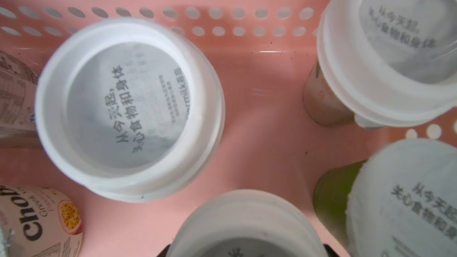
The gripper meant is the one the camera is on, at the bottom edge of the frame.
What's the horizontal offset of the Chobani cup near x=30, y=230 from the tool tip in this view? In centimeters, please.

Left 11 centimeters.

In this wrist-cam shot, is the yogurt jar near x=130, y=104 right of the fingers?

No.

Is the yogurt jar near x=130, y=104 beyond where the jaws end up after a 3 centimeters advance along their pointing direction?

No.

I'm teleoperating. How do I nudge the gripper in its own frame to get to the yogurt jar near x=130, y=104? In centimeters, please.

Left 5 centimeters, up 7 centimeters, forward 2 centimeters.

